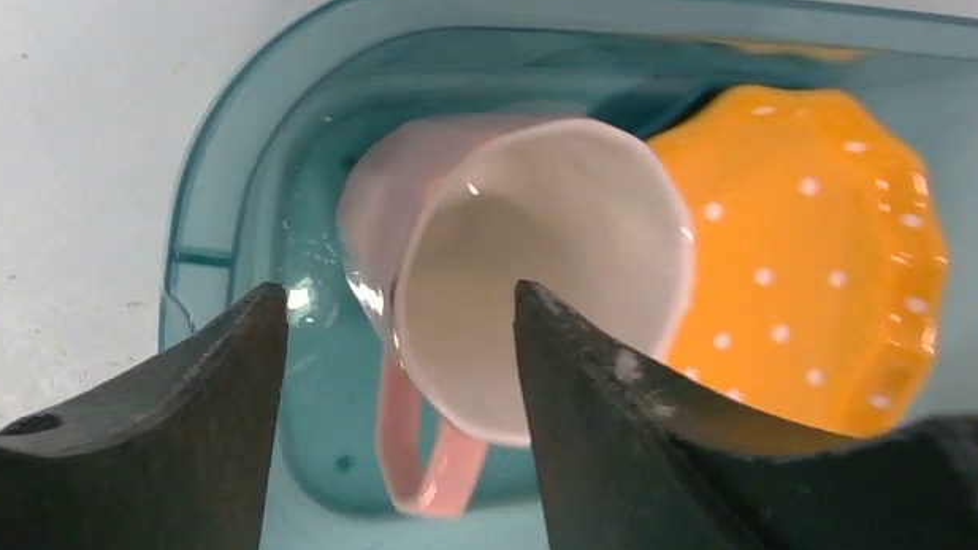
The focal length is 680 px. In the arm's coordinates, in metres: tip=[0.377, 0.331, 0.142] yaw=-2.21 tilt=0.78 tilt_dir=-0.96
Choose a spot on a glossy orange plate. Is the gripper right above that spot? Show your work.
Glossy orange plate: pixel (804, 263)
Spot straight below the gripper: (393, 289)
Error right in the image ≈ 0.218 m
Error up in the image ≈ -0.027 m (measured parallel to the ground, though from here the point appears above the landing spot)
Image right, in the arm's axes = (cos(yaw), sin(yaw)) = (cos(-2.21), sin(-2.21)) = (-0.597, -0.803)
Image up, in the arm's axes = (-sin(yaw), cos(yaw)) = (0.803, -0.597)
Move = error right × image right + error up × image up = 0.218 × (-0.597, -0.803) + (-0.027) × (0.803, -0.597) = (-0.152, -0.159) m
New position = tip + move = (0.377, 0.331) + (-0.152, -0.159) = (0.225, 0.172) m
Length of the move = √((-0.152)² + (-0.159)²) = 0.220 m
Lined up (within 0.02 m)? 0.220 ≥ 0.02, so no
